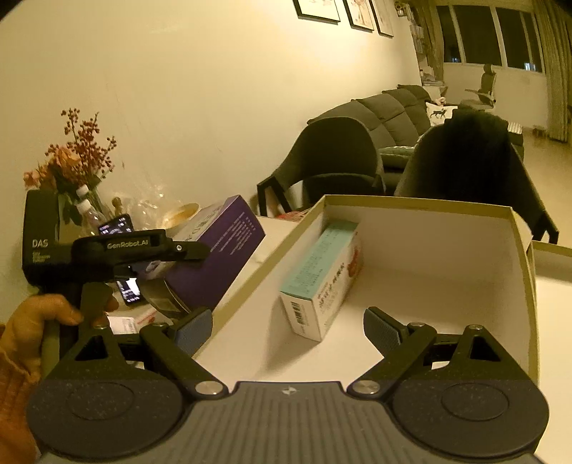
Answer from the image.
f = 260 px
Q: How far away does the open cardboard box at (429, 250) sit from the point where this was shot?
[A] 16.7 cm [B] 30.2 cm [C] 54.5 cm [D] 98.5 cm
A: B
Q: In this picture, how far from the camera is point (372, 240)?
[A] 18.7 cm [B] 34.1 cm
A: B
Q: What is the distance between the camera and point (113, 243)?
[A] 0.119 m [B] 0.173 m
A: B
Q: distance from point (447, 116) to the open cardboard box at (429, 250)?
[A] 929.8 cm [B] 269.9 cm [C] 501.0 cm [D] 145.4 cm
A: B
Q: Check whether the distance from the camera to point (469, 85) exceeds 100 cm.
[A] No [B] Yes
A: B
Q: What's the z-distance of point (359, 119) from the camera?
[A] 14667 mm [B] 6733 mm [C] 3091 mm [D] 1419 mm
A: D
